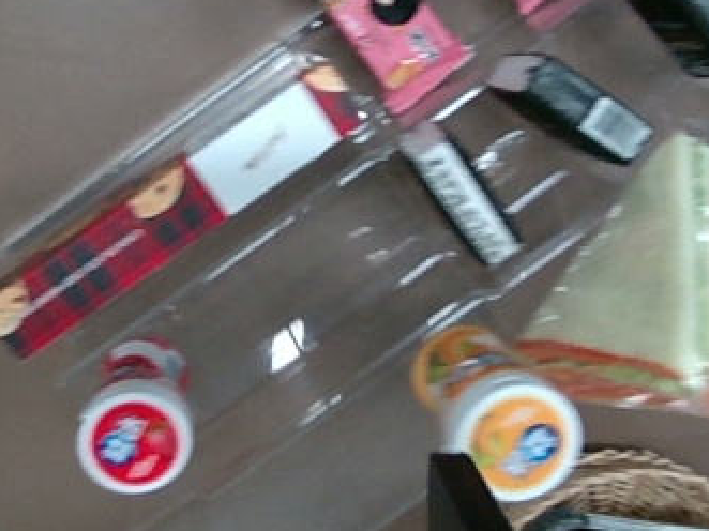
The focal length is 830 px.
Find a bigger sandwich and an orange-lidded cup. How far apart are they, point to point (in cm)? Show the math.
Bigger sandwich: at (667, 275), depth ~ 36.0 cm
Orange-lidded cup: at (510, 431), depth ~ 35.2 cm
Difference across the image ~ 9.7 cm
Depth difference = 36.0 - 35.2 = 0.8 cm
Total distance = sqrt(difference across the image**2 + depth difference**2) = sqrt(9.7**2 + 0.8**2) = 9.7 cm
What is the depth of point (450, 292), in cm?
56.9
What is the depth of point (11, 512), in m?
0.591
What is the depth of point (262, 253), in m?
0.563
